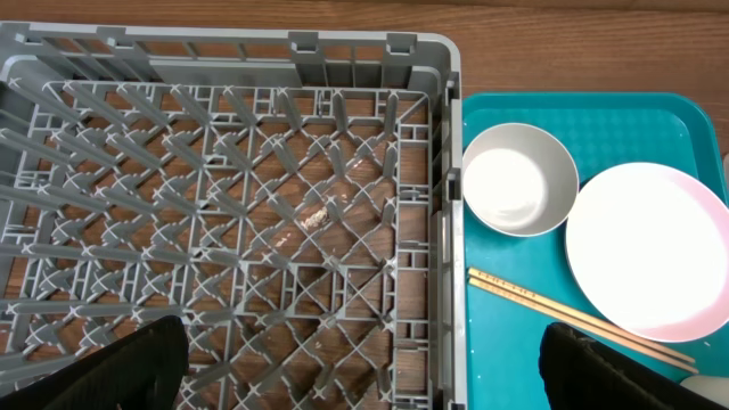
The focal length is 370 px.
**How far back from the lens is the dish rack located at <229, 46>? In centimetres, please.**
It's roughly 39.2 cm from the lens.

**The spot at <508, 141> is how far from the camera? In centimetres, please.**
The depth is 40.6 cm.

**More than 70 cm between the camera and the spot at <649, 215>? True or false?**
false

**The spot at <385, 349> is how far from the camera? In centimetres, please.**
It's 36.8 cm away.

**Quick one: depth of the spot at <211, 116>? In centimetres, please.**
Around 42.3 cm.

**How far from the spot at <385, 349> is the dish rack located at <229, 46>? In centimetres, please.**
Around 35.4 cm, point to point.

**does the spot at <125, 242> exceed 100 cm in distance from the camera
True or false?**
false

